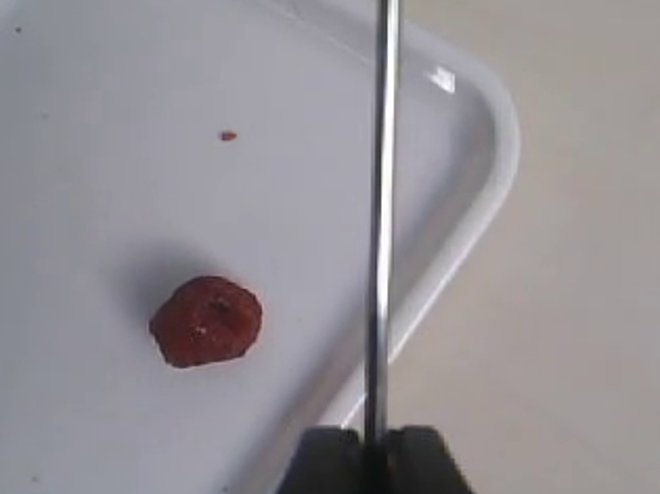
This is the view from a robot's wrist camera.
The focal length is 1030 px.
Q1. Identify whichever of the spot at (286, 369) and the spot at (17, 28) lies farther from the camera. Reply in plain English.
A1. Looks like the spot at (17, 28).

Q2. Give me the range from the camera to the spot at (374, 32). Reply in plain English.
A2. Maybe 11.5 in.

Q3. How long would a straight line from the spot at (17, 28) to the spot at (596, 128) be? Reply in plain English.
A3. 7.4 in or so.

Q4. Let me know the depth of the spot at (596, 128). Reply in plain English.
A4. 10.7 in.

